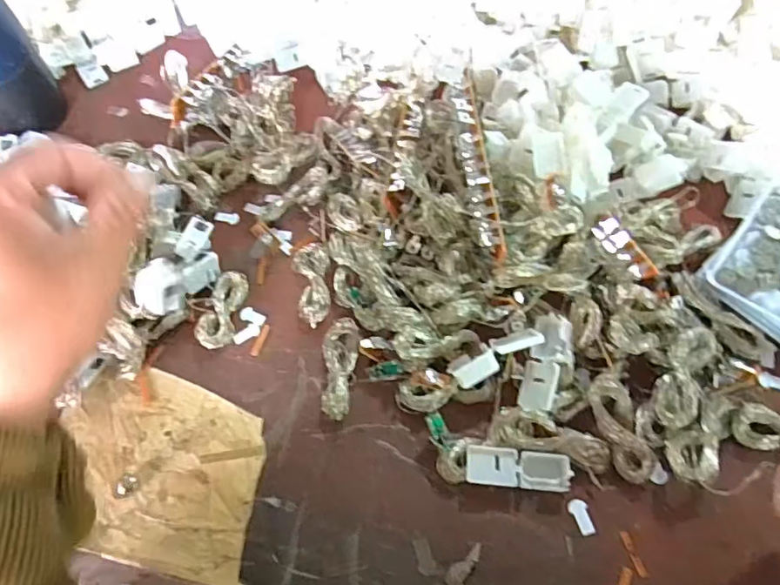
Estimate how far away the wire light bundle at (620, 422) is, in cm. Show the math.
Opposite edges: (598, 375), (645, 483)
True size ≈ 6.5 cm
Size in the image = √((645 - 598)² + (483 - 375)²) = 118 px
Focal length ≈ 560 px
Distance = focal length × true size / size in the image = 560 × 6.5 / 118 = 30.8 cm
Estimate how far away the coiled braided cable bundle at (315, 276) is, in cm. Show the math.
Opposite edges: (306, 244), (316, 328)
True size ≈ 5.6 cm
Size in the image = √((316 - 306)² + (328 - 244)²) = 85 px
Distance = focal length × true size / size in the image = 560 × 5.6 / 85 = 36.9 cm
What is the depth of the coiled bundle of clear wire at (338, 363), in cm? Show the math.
Opposite edges: (342, 318), (335, 421)
True size ≈ 6.3 cm
Size in the image = √((342 - 335)² + (421 - 318)²) = 103 px
Distance = focal length × true size / size in the image = 560 × 6.3 / 103 = 34.3 cm
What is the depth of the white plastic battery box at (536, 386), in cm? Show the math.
Opposite edges: (544, 360), (534, 412)
True size ≈ 3.0 cm
Size in the image = √((544 - 534)² + (412 - 360)²) = 53 px
Distance = focal length × true size / size in the image = 560 × 3.0 / 53 = 31.7 cm
